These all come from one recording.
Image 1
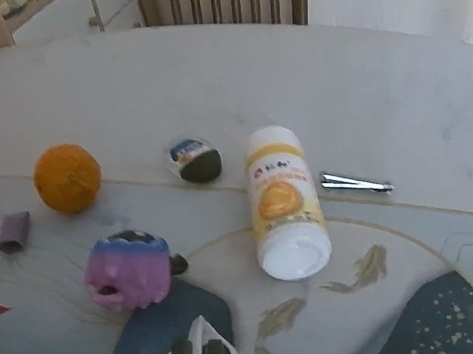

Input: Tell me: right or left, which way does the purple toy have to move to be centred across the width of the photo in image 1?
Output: right
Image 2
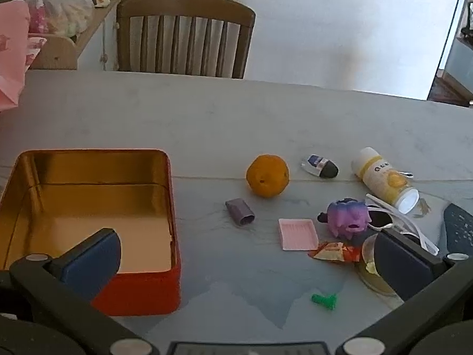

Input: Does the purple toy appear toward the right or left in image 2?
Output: right
